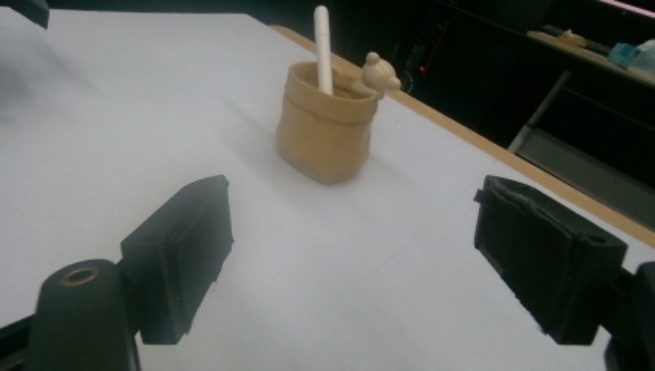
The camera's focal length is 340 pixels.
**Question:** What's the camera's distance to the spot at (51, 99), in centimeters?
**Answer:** 28.4

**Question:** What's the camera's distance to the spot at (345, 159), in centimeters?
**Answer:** 27.7

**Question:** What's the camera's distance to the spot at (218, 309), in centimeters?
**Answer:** 18.1

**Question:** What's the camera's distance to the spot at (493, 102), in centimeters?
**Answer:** 155.6

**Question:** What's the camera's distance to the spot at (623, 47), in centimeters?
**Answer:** 100.3

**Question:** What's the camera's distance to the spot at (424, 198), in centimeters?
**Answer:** 31.3

